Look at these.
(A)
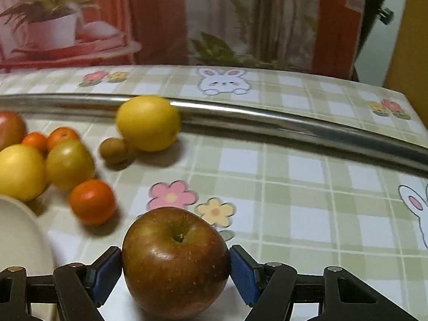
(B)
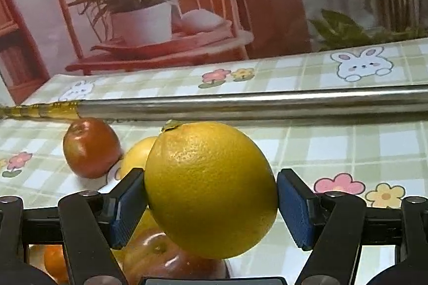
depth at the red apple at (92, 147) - 36 cm
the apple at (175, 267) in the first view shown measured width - 5 cm
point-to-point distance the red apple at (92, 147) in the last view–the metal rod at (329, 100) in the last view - 24 cm
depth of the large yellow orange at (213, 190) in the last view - 11 cm
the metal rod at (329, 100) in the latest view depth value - 35 cm
